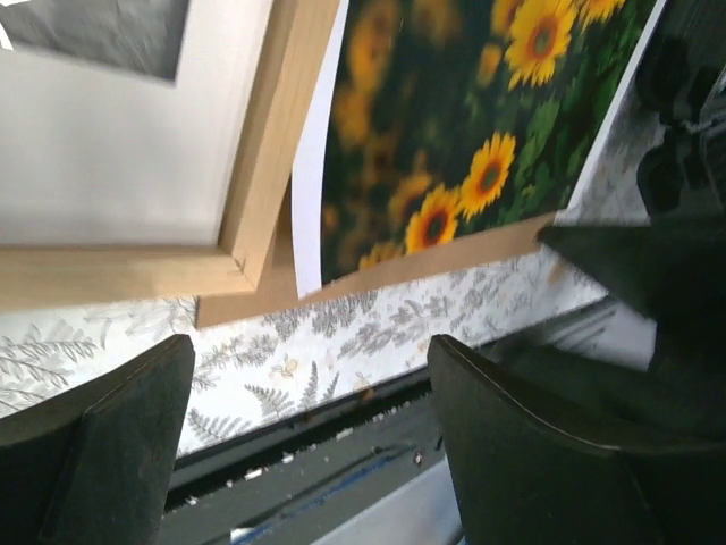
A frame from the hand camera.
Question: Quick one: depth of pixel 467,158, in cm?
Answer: 26.8 cm.

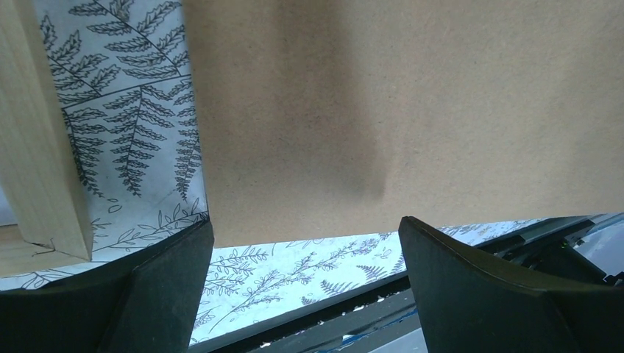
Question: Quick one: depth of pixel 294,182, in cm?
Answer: 14.9 cm.

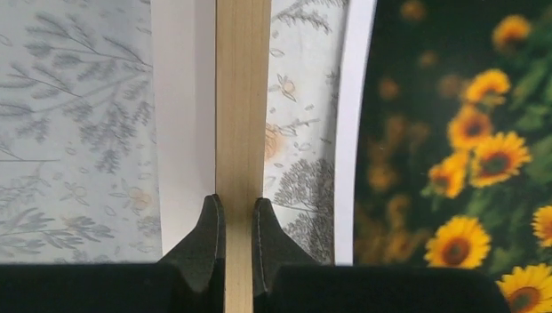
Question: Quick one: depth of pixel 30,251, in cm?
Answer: 26.1 cm.

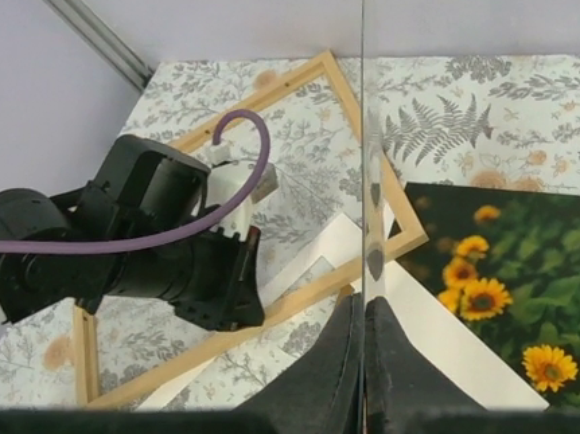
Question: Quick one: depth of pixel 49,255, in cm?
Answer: 38.9 cm.

